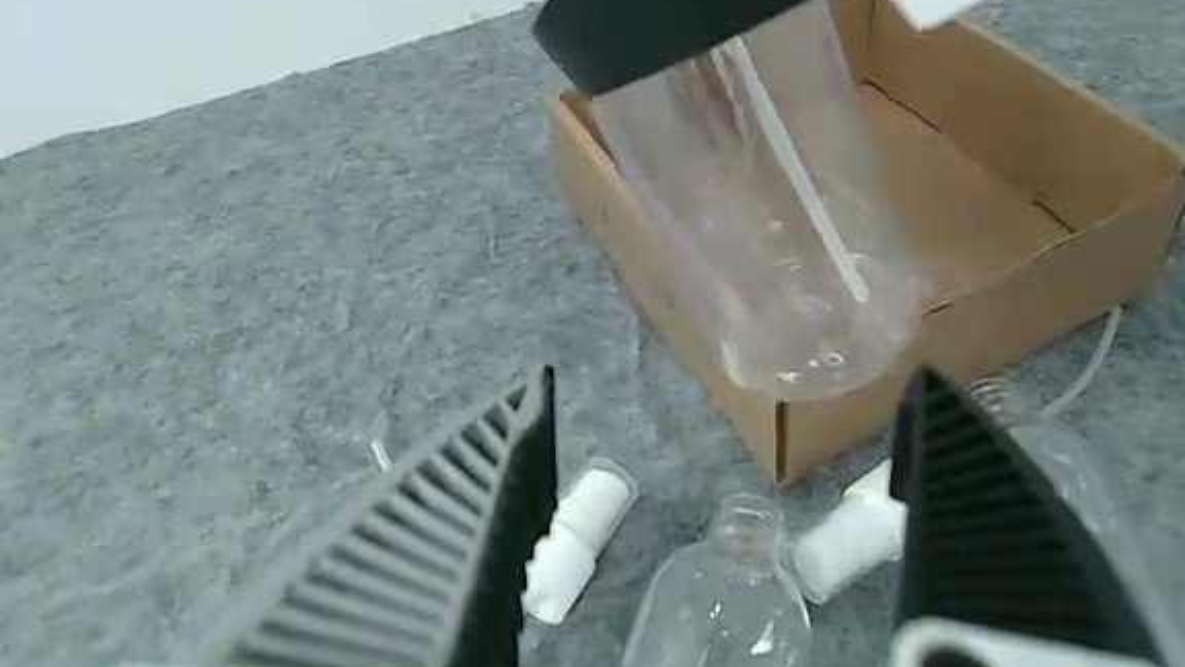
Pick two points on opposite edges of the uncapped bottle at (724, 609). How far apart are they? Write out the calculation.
True size ≈ 4.1 cm
Opposite edges: (640, 609), (807, 609)
Apparent size = 807 − 640 = 167 px
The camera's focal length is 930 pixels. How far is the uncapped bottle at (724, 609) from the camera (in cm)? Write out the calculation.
Distance from the camera = focal length × true size / apparent size = 930 × 4.1 / 167 = 22.8 cm
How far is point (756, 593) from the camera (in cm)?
23.1
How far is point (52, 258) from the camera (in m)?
0.344
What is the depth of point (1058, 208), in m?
0.298
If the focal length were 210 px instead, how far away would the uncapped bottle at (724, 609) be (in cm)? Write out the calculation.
Distance from the camera = focal length × true size / apparent size = 210 × 4.1 / 167 = 5.2 cm
